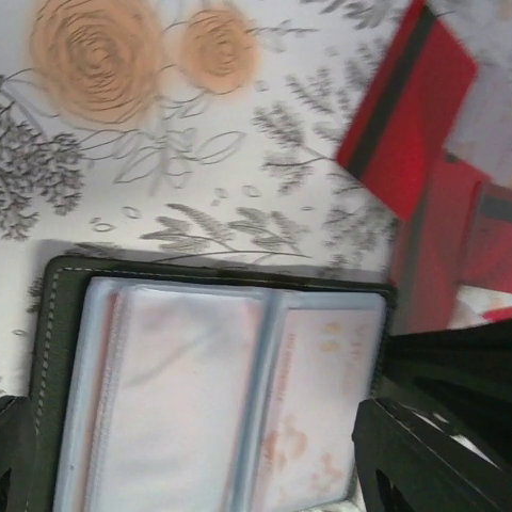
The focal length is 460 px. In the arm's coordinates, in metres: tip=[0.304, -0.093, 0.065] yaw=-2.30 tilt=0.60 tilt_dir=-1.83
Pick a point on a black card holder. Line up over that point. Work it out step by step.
Black card holder: pixel (72, 271)
Where the gripper would land: (103, 340)
Gap right in the picture ≈ -0.008 m
Gap up in the picture ≈ 0.022 m
Picture right, in the arm's axes = (cos(yaw), sin(yaw)) = (cos(-2.30), sin(-2.30)) = (-0.666, -0.746)
Picture up, in the arm's axes = (-sin(yaw), cos(yaw)) = (0.746, -0.666)
Move = gap right × picture right + gap up × picture up = -0.008 × (-0.666, -0.746) + 0.022 × (0.746, -0.666) = (0.022, -0.009) m
New position = tip + move = (0.304, -0.093) + (0.022, -0.009) = (0.326, -0.102) m
Distance to move = √(0.022² + (-0.009)²) = 0.024 m
Already lined up (within 0.02 m)? 0.024 ≥ 0.02, so no
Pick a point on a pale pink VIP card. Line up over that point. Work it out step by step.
Pale pink VIP card: pixel (326, 356)
Where the gripper would land: (103, 340)
Gap right in the picture ≈ 0.092 m
Gap up in the picture ≈ -0.025 m
Picture right, in the arm's axes = (cos(yaw), sin(yaw)) = (cos(-2.30), sin(-2.30)) = (-0.666, -0.746)
Picture up, in the arm's axes = (-sin(yaw), cos(yaw)) = (0.746, -0.666)
Move = gap right × picture right + gap up × picture up = 0.092 × (-0.666, -0.746) + (-0.025) × (0.746, -0.666) = (-0.080, -0.052) m
New position = tip + move = (0.304, -0.093) + (-0.080, -0.052) = (0.224, -0.145) m
Distance to move = √((-0.080)² + (-0.052)²) = 0.095 m
Already lined up (within 0.02 m)? 0.095 ≥ 0.02, so no
